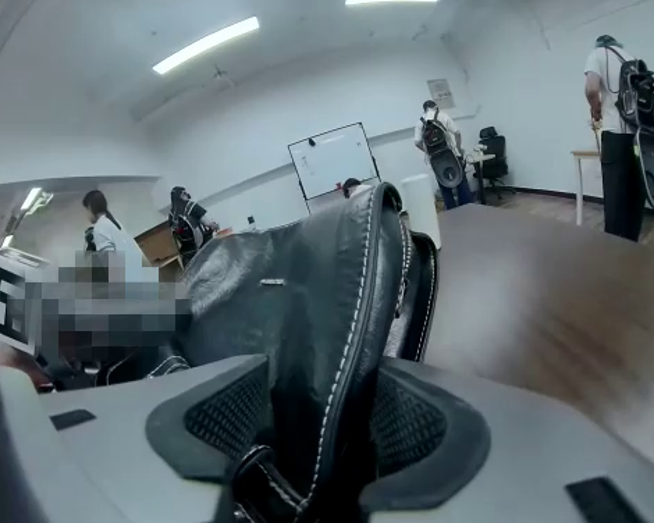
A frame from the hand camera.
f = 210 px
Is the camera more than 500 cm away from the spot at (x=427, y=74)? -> No
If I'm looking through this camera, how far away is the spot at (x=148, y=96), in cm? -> Approximately 197.9 cm
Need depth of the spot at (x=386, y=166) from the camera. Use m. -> Approximately 3.242 m
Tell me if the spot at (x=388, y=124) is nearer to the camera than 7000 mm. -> Yes
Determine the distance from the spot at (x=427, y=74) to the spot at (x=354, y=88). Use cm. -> Approximately 141.8 cm
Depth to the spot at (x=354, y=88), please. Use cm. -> Approximately 275.9 cm
